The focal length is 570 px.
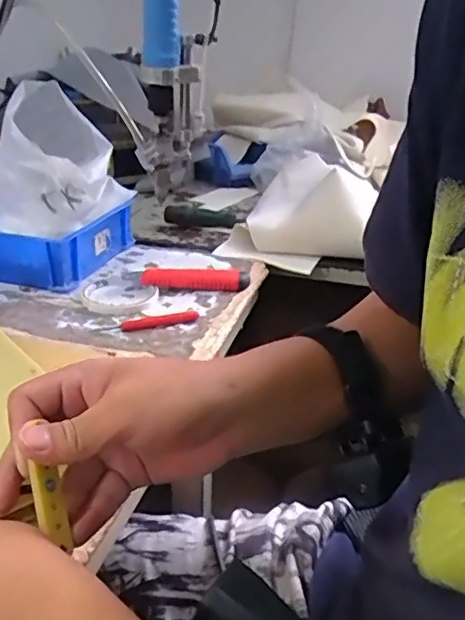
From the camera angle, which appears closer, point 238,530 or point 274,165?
point 238,530

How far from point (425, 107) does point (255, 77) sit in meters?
1.141

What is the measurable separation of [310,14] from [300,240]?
2.737 feet

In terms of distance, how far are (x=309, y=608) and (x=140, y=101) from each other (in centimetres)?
99.5

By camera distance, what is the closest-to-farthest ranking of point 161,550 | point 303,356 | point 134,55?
point 303,356 → point 161,550 → point 134,55

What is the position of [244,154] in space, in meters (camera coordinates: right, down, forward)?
(0.024, -0.318, 1.183)

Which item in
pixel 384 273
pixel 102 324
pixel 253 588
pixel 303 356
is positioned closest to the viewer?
pixel 253 588

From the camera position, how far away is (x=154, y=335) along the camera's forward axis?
1.825 feet

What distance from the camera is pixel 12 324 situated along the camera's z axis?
574 mm

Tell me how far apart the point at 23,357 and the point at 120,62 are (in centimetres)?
79.1

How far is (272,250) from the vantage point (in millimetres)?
775

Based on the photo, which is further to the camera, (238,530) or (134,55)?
(134,55)

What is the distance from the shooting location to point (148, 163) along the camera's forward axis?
0.619 metres

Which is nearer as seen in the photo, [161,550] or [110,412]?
[110,412]

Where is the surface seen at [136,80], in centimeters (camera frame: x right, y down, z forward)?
(-18.5, -44.1, 110.2)

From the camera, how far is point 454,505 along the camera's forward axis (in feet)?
0.784

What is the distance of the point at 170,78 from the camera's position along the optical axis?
0.584 metres

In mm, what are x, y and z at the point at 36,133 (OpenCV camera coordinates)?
(-238, -214, 687)

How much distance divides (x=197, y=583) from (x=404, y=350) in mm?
245

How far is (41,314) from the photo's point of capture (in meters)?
0.591

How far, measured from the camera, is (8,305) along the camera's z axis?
1.976ft

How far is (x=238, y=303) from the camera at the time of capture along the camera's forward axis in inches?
25.28

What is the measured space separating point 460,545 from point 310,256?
0.578 m
